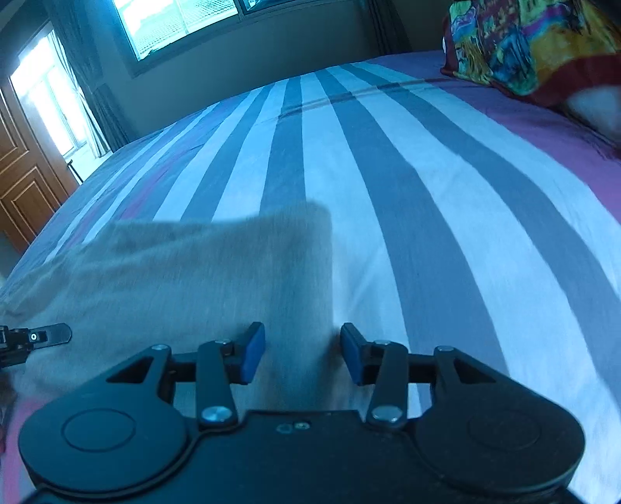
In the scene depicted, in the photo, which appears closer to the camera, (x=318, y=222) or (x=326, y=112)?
(x=318, y=222)

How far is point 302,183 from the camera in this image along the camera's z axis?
0.28 meters

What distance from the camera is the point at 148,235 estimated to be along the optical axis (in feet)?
0.87

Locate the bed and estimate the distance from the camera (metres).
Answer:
(427, 193), 0.210 metres

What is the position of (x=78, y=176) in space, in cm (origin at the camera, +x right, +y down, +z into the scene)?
(-216.7, -83.2, 207.7)

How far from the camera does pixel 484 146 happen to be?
0.24m

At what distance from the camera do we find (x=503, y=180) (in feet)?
0.65

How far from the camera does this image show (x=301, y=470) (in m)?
0.04

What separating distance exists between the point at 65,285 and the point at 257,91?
0.97 metres

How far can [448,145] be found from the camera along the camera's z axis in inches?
10.22

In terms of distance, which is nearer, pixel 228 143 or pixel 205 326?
pixel 205 326

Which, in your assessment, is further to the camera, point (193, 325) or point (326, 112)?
point (326, 112)

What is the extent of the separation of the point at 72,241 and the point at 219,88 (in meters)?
1.57

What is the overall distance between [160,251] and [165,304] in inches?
3.07

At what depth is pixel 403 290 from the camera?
15.7cm

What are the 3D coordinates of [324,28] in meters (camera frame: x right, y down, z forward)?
(0.132, -1.464, 1.372)

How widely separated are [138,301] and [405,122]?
1.185 feet

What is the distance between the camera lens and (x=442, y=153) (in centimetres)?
25.2
